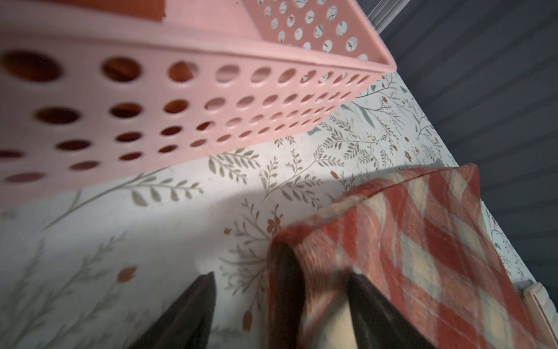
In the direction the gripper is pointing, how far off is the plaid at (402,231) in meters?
Approx. 0.080 m
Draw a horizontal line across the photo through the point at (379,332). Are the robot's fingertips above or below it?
Above
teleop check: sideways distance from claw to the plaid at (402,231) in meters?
Right by 0.118 m
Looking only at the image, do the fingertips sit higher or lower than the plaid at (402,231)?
Lower
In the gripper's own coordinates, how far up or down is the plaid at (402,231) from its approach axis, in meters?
Down by 0.042 m
